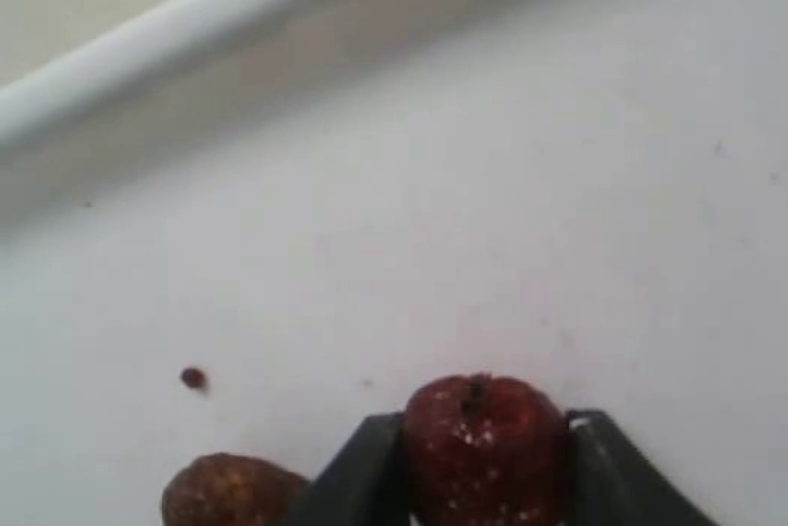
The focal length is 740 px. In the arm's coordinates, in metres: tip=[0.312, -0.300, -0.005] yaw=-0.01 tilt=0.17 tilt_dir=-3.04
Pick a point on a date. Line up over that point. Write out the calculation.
Date: pixel (481, 472)
Going straight down, the gripper lands at: (488, 467)
Gap right in the picture ≈ 0.001 m
Gap up in the picture ≈ 0.009 m
Picture right, in the arm's axes = (cos(yaw), sin(yaw)) = (cos(-0.01), sin(-0.01)) = (1.000, -0.010)
Picture up, in the arm's axes = (-sin(yaw), cos(yaw)) = (0.010, 1.000)
Move = gap right · picture right + gap up · picture up = 0.001 · (1.000, -0.010) + 0.009 · (0.010, 1.000) = (0.001, 0.009) m
New position = tip + move = (0.312, -0.300) + (0.001, 0.009) = (0.313, -0.291) m
Length of the move = √(0.001² + 0.009²) = 0.009 m
Lined up before the move (within 0.02 m)? 0.009 < 0.02, so yes
